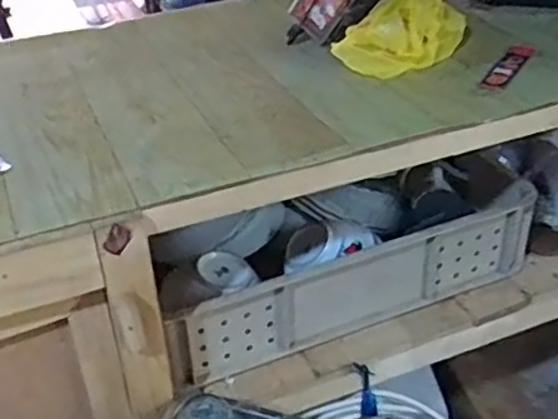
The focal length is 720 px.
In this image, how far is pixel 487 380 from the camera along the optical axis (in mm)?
1489

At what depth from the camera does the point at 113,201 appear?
729 millimetres

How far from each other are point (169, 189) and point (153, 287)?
10.9cm

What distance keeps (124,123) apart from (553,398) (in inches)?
43.44

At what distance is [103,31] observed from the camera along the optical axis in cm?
108.2

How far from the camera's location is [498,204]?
3.417 ft

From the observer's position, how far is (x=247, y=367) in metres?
0.964

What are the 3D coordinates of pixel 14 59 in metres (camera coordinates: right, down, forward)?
(-0.387, -0.219, 1.025)

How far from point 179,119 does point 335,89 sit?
0.210m

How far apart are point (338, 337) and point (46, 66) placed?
0.560 meters

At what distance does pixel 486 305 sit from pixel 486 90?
0.322 m

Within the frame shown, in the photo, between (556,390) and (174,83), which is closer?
(174,83)

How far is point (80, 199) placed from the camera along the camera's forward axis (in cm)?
73.7

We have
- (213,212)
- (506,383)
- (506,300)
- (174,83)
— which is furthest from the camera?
(506,383)

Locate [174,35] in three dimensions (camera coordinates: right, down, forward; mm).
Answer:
(-160, -266, 1084)

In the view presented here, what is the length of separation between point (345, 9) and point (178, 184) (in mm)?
402

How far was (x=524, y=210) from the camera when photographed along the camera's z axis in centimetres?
104.1

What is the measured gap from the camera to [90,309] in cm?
78.0

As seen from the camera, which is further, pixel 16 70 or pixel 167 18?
pixel 167 18

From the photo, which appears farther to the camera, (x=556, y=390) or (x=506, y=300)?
(x=556, y=390)

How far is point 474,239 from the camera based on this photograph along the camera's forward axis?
1.039 metres

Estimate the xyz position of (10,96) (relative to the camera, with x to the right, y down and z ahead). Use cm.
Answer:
(-35.4, -14.8, 92.7)

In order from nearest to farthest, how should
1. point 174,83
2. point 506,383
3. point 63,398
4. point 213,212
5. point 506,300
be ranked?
point 213,212
point 63,398
point 174,83
point 506,300
point 506,383
